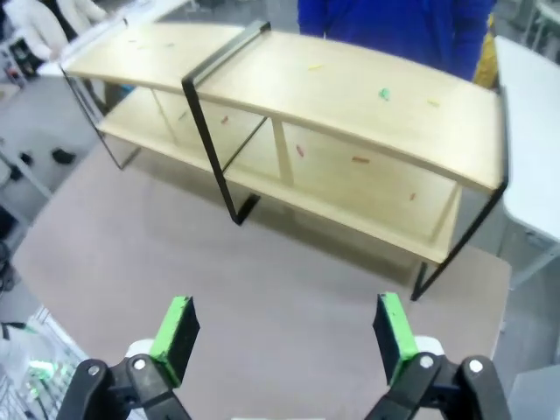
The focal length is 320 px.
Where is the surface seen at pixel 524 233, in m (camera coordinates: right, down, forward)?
(1.324, 0.095, 1.349)

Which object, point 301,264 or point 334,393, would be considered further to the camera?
point 301,264

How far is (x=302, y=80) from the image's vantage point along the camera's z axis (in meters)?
0.39

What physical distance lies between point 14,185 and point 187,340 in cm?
322.6

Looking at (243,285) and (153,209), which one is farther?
(153,209)

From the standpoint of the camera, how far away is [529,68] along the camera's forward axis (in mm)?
927

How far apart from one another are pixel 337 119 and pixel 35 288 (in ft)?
2.70

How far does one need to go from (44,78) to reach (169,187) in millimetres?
4444

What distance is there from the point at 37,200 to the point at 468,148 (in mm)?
2801

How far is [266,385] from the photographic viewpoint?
505mm

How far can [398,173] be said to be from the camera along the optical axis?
0.52 metres

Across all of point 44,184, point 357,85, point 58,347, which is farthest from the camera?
point 44,184

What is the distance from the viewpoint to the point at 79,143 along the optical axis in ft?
7.60

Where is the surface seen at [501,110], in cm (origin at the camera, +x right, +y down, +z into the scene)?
(29.5, -13.9, 33.1)

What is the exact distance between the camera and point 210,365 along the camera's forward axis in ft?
1.74

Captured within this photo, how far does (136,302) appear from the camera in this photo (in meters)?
0.61

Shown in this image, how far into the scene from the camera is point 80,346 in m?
0.56

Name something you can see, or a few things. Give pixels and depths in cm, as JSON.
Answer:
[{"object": "shelves", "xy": [367, 113], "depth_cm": 34.3}]
